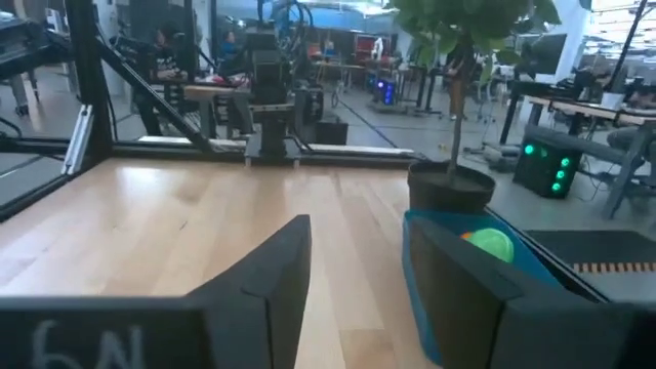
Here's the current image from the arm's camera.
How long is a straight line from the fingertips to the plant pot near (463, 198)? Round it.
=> 35 centimetres away.
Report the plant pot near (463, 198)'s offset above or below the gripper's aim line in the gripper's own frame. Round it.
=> You'd move 11 centimetres down.
